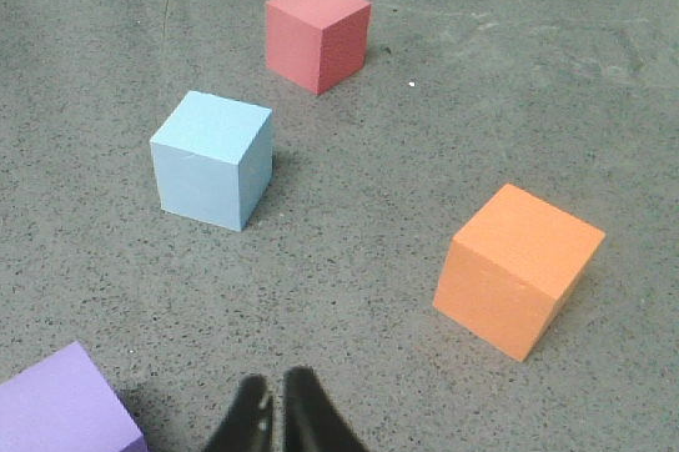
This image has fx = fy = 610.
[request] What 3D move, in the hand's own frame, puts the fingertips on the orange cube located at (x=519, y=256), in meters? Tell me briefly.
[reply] Move the gripper 0.123m to the right, 0.045m down and 0.204m forward.
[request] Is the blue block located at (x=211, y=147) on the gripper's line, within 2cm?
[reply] Nope.
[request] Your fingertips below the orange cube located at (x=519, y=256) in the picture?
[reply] Yep.
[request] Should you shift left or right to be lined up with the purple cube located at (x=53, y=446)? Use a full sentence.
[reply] Horizontally, the purple cube located at (x=53, y=446) is offset from the gripper to the left.
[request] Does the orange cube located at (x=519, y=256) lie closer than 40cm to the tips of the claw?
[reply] Yep.
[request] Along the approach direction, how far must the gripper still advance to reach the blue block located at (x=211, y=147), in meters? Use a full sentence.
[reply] The fingertips would come level with the blue block located at (x=211, y=147) after a forward move of 0.279m.
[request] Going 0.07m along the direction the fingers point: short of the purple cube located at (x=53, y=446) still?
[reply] Yep.
